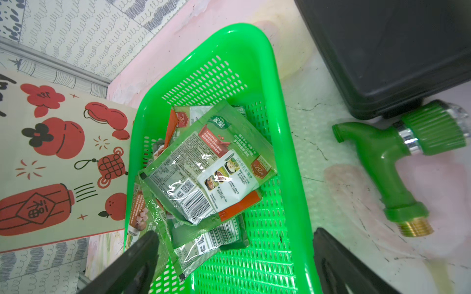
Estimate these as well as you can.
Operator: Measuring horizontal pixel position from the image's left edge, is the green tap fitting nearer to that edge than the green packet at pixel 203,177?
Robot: no
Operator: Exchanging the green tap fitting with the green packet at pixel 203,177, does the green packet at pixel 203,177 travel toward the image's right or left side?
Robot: right
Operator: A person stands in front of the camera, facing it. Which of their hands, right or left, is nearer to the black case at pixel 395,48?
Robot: left
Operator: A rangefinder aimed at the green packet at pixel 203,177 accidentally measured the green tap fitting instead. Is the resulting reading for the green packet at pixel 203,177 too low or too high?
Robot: too low
